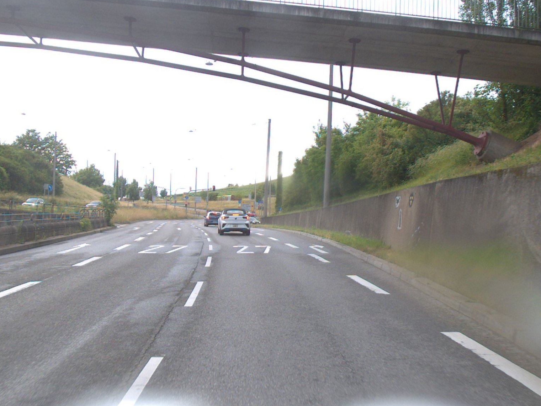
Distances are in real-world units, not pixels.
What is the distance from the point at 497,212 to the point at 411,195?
7001 mm

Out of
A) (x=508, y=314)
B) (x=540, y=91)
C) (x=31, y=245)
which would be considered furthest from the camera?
(x=540, y=91)

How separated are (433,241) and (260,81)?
26.3 feet

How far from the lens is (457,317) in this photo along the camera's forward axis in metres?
8.10

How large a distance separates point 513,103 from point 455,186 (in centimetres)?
1183

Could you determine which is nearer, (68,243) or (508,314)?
(508,314)

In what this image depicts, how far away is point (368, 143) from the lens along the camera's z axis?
32760 millimetres

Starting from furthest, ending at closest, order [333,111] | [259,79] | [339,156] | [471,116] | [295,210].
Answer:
[295,210], [339,156], [333,111], [471,116], [259,79]

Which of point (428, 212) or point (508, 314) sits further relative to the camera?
point (428, 212)

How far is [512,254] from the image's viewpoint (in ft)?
34.7

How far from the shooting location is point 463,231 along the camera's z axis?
13077 millimetres

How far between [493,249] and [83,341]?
8.10 meters

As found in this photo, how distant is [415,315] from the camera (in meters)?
8.14

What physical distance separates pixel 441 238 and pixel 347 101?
21.6ft

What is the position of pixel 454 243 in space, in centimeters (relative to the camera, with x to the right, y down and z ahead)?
(442, 92, 1378)

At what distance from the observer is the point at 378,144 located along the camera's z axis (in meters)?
28.3

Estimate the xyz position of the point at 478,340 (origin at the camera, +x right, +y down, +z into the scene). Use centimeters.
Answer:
(242, 152, 665)

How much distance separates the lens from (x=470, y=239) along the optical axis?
12.7 meters

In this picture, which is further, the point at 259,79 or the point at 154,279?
the point at 259,79

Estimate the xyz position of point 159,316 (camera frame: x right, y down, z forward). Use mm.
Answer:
(-1527, 1498, 7959)

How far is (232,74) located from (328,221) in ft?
54.5

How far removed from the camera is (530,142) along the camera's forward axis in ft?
60.9

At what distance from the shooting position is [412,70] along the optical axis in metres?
20.5
